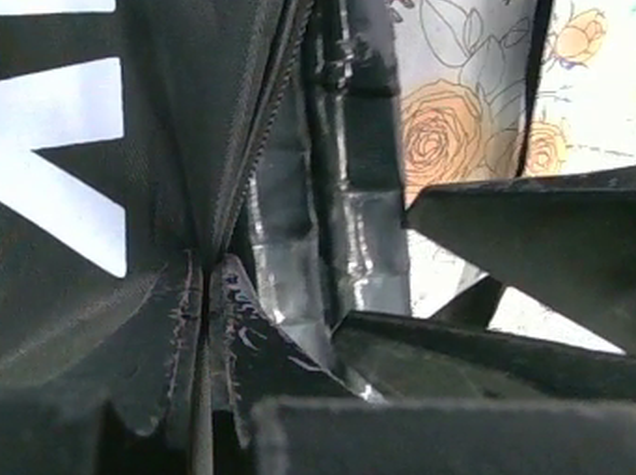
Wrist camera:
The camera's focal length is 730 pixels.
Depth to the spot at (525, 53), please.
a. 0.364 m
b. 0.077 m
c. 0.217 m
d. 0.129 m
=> c
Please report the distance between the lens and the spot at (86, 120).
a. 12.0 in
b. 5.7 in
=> b
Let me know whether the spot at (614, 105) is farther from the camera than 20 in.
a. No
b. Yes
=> a
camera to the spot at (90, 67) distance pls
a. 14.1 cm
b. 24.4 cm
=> a
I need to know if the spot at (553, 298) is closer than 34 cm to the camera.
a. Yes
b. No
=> a
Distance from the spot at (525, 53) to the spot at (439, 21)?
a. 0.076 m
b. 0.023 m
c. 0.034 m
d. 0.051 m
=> c
